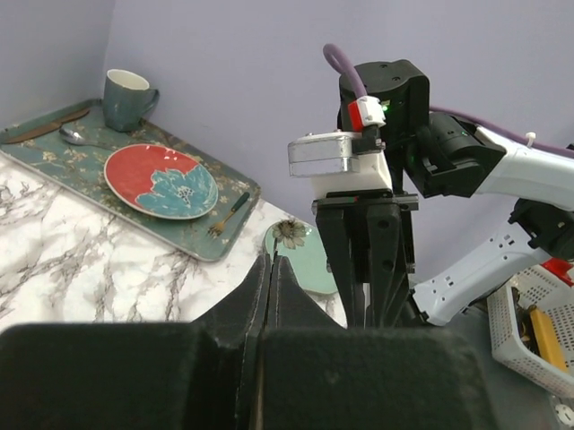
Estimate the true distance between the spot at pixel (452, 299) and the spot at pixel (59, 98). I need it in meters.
0.826 m.

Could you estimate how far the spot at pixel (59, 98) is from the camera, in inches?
27.9 in.

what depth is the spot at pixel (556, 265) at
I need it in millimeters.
1024 mm.

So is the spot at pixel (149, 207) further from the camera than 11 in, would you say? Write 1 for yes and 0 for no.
1

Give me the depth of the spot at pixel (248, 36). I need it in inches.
27.7 in.

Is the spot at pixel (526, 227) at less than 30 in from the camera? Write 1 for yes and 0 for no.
1

